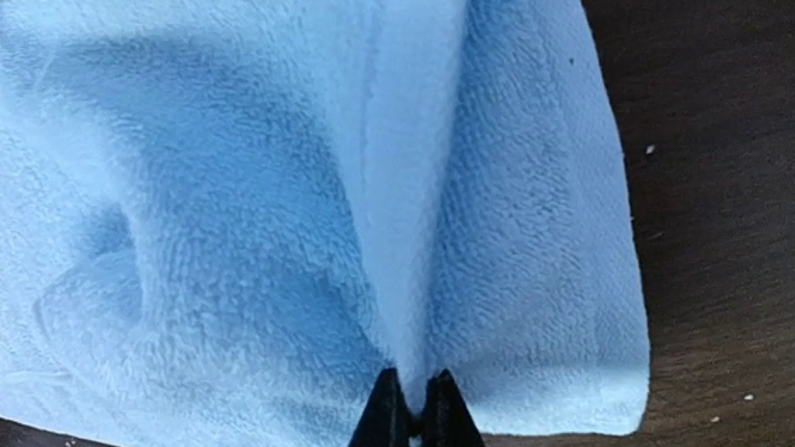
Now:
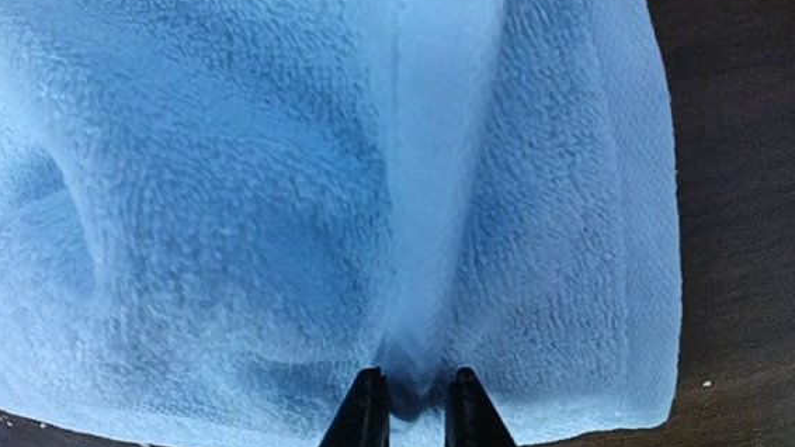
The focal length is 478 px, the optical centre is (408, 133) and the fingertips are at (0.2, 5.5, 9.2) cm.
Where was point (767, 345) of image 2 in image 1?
out of view
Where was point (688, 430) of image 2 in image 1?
[734, 439]
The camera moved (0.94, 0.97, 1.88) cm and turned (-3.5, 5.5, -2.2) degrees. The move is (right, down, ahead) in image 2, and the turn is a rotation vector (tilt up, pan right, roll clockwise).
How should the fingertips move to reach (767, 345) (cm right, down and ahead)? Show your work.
Match in image 1: out of view, so can't triangulate
Estimated depth: about 8.8 cm
Right of the camera: about 9.0 cm
Down from the camera: about 5.3 cm
Offset = (right, down, depth) - fingertips = (9.0, 5.3, 8.8) - (0.2, 5.5, 9.2) = (8.8, -0.2, -0.4) cm
Between the fingers? no
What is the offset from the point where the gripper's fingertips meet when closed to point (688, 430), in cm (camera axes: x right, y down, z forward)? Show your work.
Match in image 1: (734, 439)
Lens distortion: too large to triangulate
Estimated depth: about 9.6 cm
Right of the camera: about 7.6 cm
Down from the camera: about 8.0 cm
Offset = (right, down, depth) - fingertips = (7.6, 8.0, 9.6) - (0.2, 5.5, 9.2) = (7.4, 2.5, 0.4) cm
Between the fingers? no
